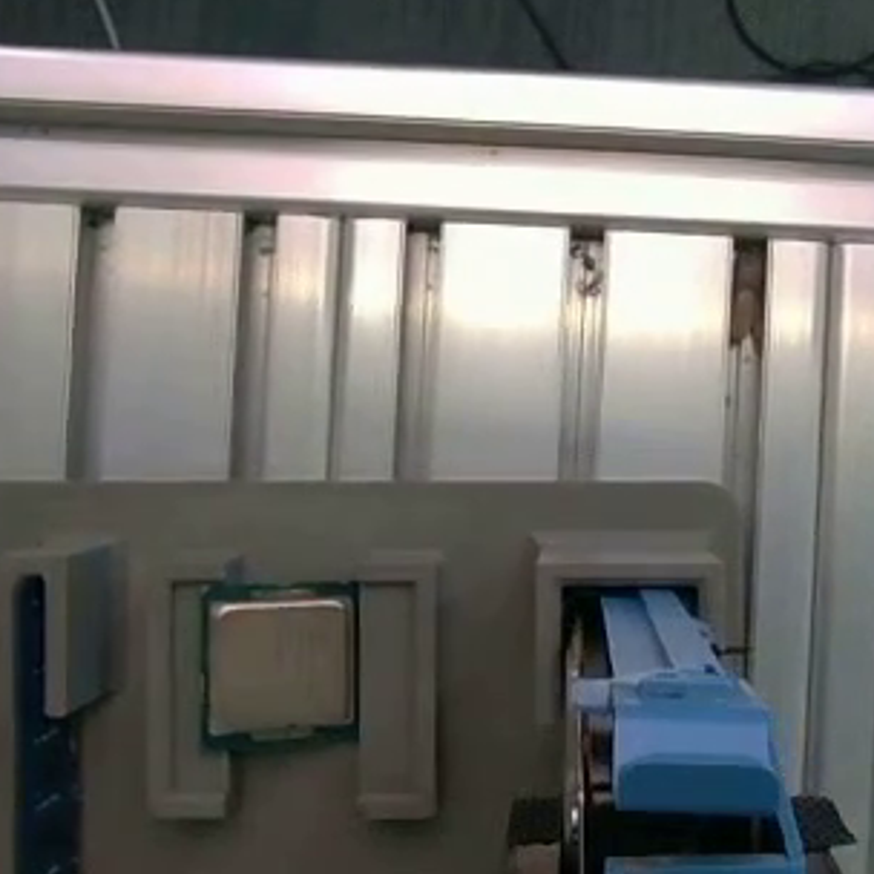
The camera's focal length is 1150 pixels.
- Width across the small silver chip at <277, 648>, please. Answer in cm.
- 3 centimeters
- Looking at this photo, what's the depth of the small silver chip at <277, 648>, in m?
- 0.26 meters
